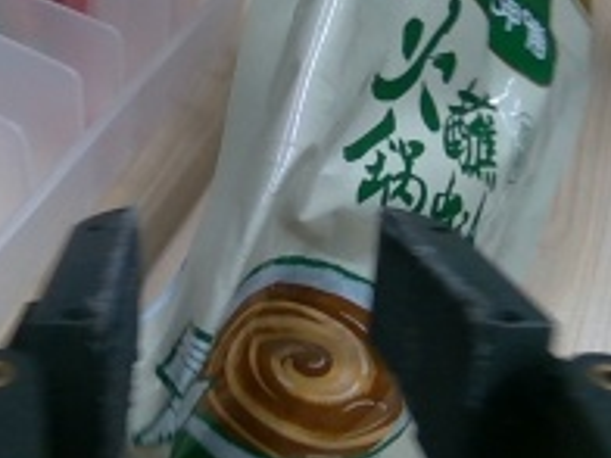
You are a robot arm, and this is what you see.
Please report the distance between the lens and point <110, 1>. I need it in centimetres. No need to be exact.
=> Depth: 22cm.
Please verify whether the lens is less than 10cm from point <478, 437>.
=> yes
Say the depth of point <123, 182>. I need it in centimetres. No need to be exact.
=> Somewhere near 24cm.
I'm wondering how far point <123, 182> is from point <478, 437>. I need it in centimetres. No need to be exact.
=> Around 19cm, point to point.
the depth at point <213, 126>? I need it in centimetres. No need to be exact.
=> Approximately 27cm.
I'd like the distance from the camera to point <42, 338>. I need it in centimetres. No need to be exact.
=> 7cm.
